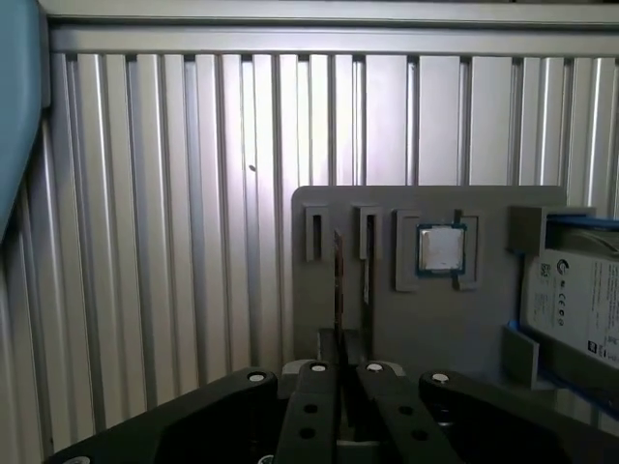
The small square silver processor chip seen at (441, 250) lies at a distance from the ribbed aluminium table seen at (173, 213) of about 192mm.
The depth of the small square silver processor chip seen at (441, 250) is 269mm.
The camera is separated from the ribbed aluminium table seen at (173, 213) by 274mm.
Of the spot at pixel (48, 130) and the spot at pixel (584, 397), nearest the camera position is the spot at pixel (584, 397).
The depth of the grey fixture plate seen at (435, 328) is 286mm.
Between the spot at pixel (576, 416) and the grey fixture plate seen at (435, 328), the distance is 151mm.
